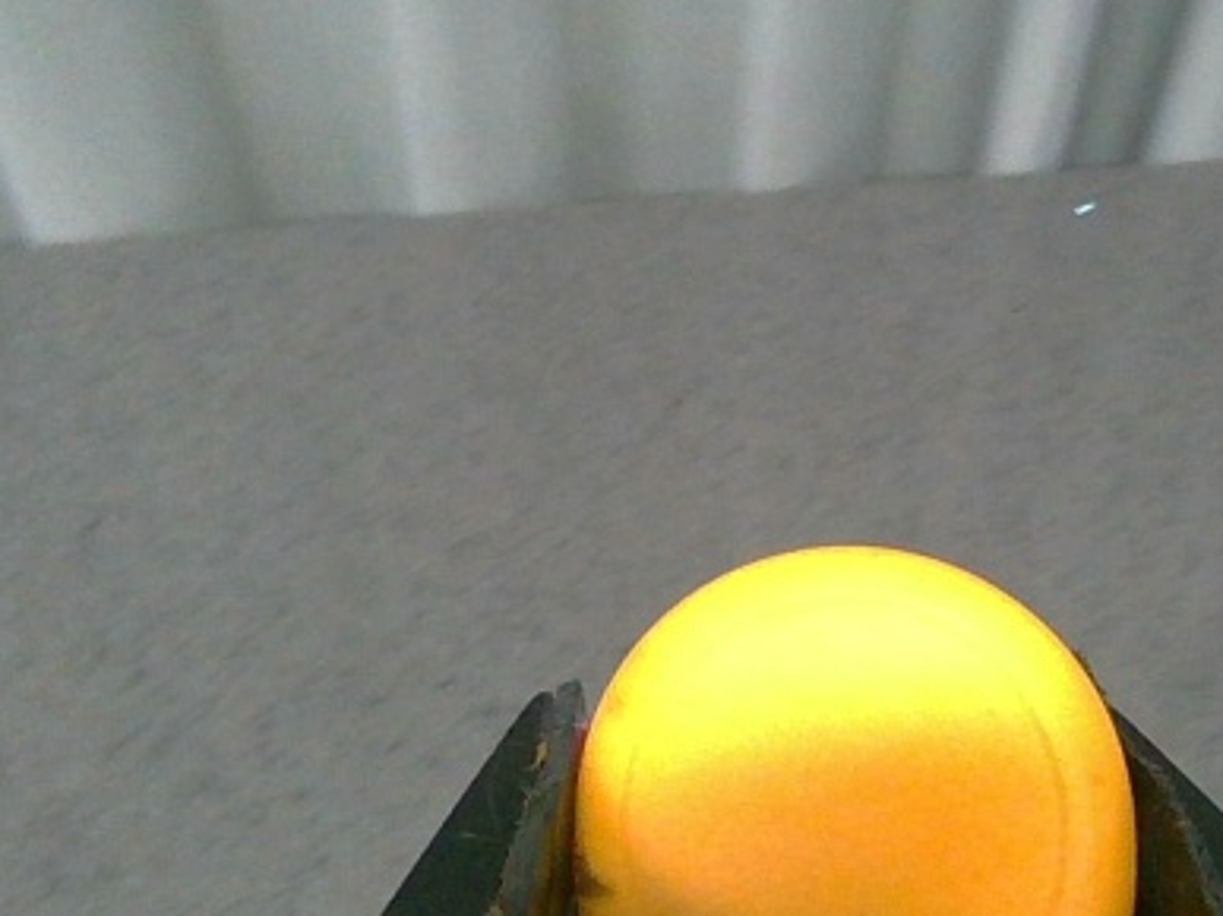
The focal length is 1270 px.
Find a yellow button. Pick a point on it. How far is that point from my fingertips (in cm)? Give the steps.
Where the fingertips would meet: pixel (792, 717), depth ~ 10.2 cm
Yellow button: pixel (854, 794), depth ~ 8.1 cm
Ahead = object depth - fingertip depth = 8.1 - 10.2 = -2.1 cm
Right of the fingertips ~ 0.2 cm
Down from the fingertips ~ 0.1 cm
Straight-line distance = sqrt(ahead**2 + right**2 + down**2) = sqrt((-2.1)**2 + 0.2**2 + 0.1**2) = 2.1 cm
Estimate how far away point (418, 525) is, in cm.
40.7
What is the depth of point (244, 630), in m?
0.377
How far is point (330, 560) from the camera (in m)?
0.397
